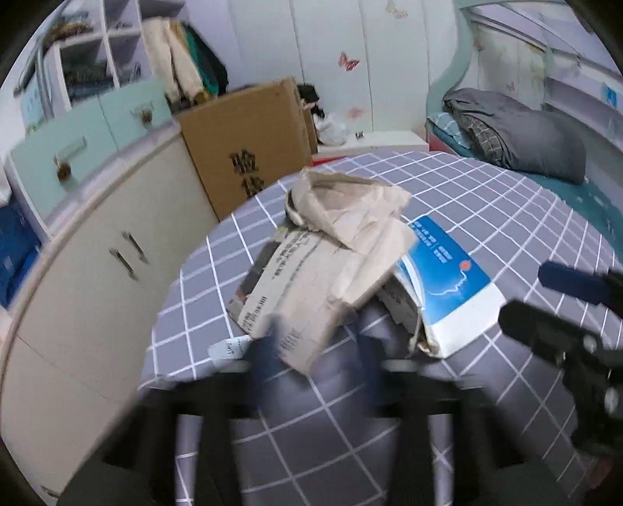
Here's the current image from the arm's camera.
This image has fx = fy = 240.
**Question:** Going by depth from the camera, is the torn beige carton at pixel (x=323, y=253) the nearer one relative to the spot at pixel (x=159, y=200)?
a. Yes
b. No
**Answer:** a

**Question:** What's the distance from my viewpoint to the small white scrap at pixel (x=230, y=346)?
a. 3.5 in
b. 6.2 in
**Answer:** b

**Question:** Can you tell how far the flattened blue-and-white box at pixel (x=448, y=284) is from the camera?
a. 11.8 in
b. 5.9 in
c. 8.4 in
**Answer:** b

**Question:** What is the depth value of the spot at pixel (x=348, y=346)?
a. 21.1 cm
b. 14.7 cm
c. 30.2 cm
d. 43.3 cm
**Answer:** b

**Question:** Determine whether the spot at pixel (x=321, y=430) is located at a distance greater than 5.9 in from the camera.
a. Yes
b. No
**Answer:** b

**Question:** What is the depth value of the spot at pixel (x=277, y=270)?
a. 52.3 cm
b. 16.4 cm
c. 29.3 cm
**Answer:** b

